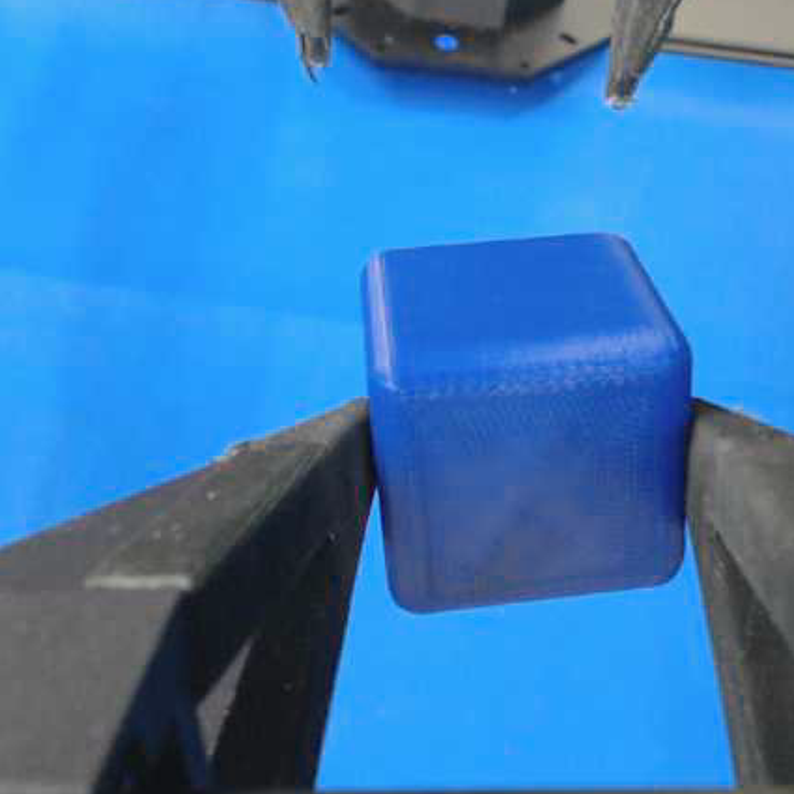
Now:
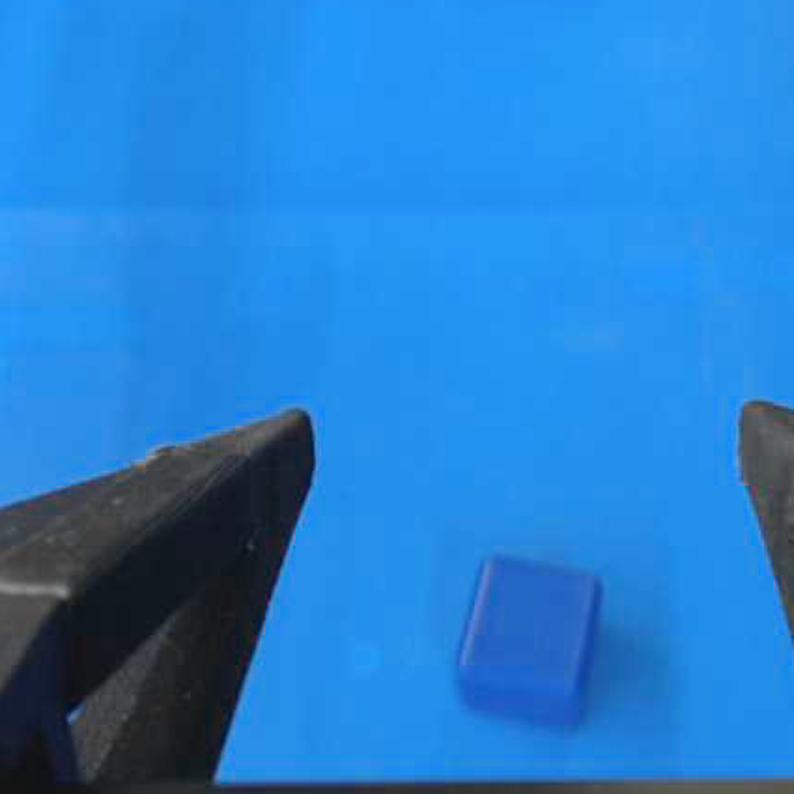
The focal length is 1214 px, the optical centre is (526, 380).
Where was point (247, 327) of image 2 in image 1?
[175, 398]
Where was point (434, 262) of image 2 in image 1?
[362, 359]
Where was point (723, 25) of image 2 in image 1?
[652, 180]
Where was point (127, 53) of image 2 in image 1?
[90, 123]
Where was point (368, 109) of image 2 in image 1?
[316, 209]
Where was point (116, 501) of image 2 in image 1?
[206, 499]
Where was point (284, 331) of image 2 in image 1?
[211, 406]
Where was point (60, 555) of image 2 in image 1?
on the gripper
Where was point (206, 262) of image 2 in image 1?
[142, 330]
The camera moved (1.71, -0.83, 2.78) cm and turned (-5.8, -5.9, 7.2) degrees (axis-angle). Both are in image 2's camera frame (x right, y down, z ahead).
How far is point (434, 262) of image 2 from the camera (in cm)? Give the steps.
Same point in image 1: (362, 359)
Lens distortion: small
With the camera's turn undone = (362, 359) rotated by (5.8, 5.9, -7.2) degrees = (478, 249)
Disparity in x = 478 − 434 = 44 px
Pixels from centre = 478 − 526 = -48 px
Depth = (focal length × move right − pixels from centre × move ahead) ÷ disparity = (1214 × 1.71 − (-48) × 2.78) ÷ 44 = (2075.94 − (-133.44)) ÷ 44 = 2209.38 ÷ 44 = 50.2 cm
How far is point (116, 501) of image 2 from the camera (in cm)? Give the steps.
Same point in image 1: (206, 499)
Lens distortion: small
With the camera's turn undone = (206, 499) rotated by (5.8, 5.9, -7.2) degrees = (347, 405)
Disparity in x = 347 − 116 = 231 px
Pixels from centre = 347 − 526 = -179 px
Depth = (focal length × move right − pixels from centre × move ahead) ÷ disparity = (1214 × 1.71 − (-179) × 2.78) ÷ 231 = (2075.94 − (-497.62)) ÷ 231 = 2573.56 ÷ 231 = 11.1 cm
